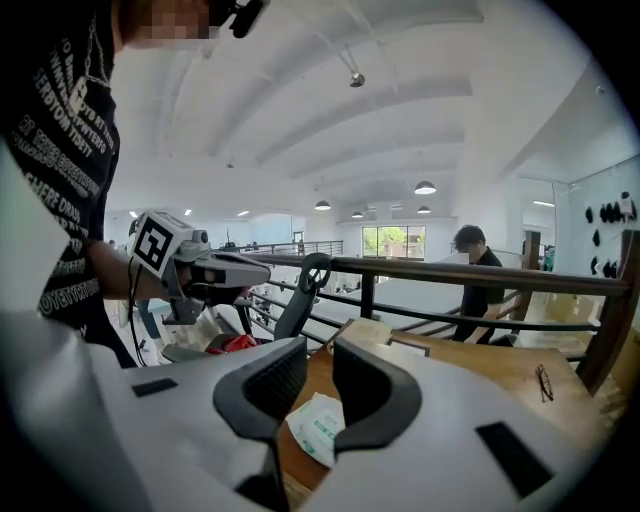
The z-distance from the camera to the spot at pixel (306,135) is 290 centimetres.
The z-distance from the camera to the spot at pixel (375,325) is 55 centimetres.
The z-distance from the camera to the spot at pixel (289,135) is 296 centimetres.
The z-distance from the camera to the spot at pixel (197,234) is 19 centimetres.
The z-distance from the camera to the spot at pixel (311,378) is 37 centimetres.
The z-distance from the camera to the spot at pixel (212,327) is 177 centimetres.
